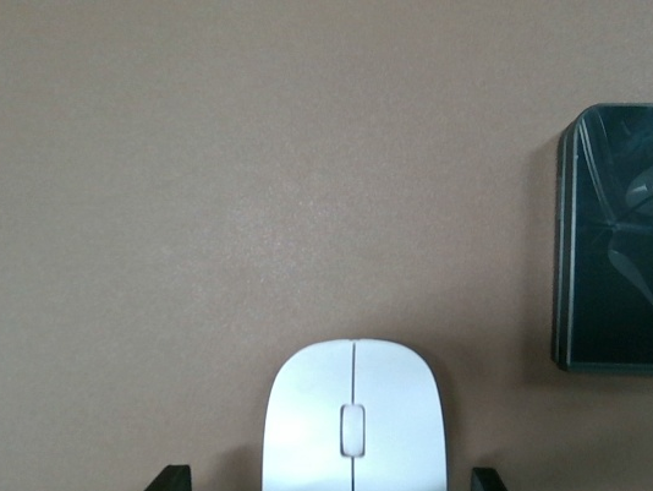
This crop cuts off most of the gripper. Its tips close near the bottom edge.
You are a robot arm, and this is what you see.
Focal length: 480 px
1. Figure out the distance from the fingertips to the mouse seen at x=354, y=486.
Roughly 0.024 m.
